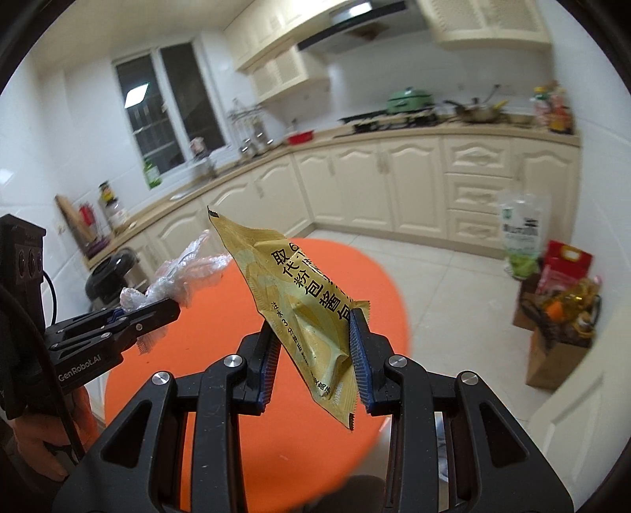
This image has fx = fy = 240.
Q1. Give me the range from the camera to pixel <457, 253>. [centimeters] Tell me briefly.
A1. The estimated depth of pixel <457, 253> from the camera is 135.7 cm.

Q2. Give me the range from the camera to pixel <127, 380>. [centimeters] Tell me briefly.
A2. The estimated depth of pixel <127, 380> from the camera is 29.7 cm.

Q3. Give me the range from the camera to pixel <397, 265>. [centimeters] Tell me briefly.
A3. The estimated depth of pixel <397, 265> from the camera is 146.0 cm.

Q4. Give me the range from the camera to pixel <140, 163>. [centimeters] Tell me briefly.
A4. The estimated depth of pixel <140, 163> from the camera is 151.9 cm.

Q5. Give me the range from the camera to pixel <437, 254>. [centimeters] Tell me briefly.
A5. The estimated depth of pixel <437, 254> from the camera is 141.5 cm.

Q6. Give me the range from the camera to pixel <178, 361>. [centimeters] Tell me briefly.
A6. The estimated depth of pixel <178, 361> from the camera is 31.7 cm.

